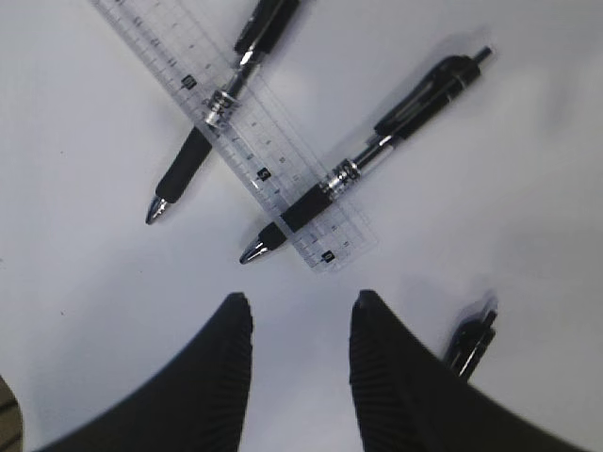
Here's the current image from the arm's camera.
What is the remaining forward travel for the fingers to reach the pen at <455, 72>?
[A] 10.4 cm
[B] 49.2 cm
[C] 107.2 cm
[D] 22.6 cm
A
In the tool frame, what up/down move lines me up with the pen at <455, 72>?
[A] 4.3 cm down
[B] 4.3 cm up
B
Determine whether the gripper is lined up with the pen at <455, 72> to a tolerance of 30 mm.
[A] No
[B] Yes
A
